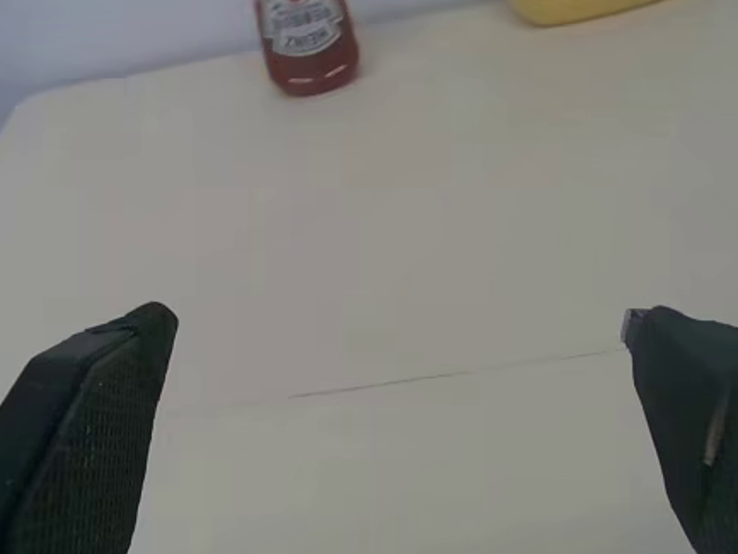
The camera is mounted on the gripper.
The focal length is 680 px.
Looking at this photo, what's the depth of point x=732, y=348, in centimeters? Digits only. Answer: 7.8
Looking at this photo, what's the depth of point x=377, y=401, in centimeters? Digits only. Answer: 28.3
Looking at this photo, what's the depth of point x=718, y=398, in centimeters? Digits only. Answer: 7.6
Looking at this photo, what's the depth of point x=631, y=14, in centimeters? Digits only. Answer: 52.2
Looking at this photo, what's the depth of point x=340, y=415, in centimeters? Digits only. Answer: 28.1
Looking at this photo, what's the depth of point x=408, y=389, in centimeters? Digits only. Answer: 28.5
